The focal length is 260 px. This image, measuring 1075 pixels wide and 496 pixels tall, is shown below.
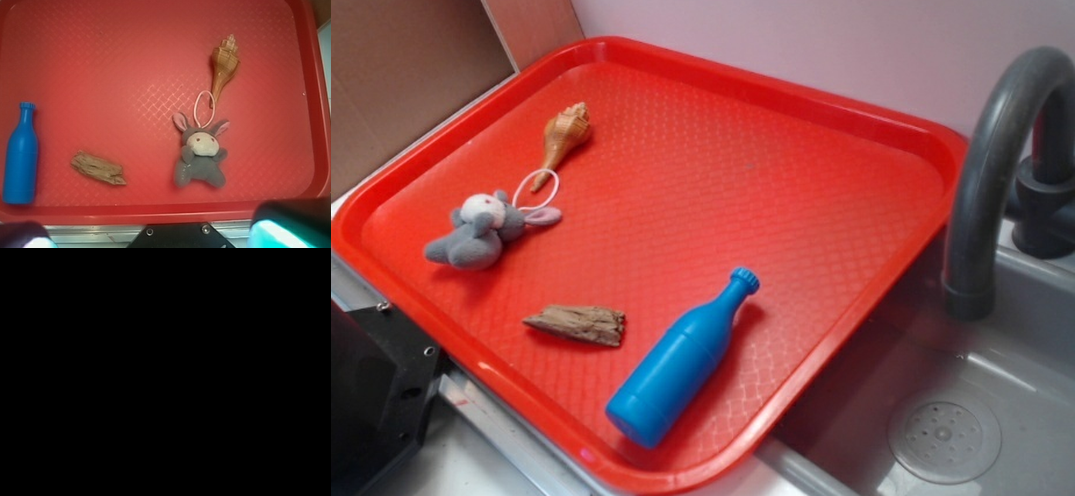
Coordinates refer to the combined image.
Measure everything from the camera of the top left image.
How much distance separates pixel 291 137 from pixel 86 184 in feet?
0.837

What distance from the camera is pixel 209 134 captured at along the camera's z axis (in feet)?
0.951

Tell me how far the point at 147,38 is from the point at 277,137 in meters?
0.205

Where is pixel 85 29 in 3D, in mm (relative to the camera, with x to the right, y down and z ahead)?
(-102, -122, 324)

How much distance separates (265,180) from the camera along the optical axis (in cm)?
30.4

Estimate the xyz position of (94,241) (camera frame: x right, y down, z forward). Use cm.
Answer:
(-8.3, 13.7, 28.7)

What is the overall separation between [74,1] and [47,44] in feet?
0.228

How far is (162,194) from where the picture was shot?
11.64 inches

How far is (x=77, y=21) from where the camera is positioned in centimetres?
32.6

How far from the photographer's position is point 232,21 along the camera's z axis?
1.104 feet

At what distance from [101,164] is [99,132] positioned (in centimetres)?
4.0

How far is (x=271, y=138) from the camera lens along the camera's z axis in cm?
31.4

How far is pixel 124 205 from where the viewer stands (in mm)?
292

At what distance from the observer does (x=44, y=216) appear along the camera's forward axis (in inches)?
10.61
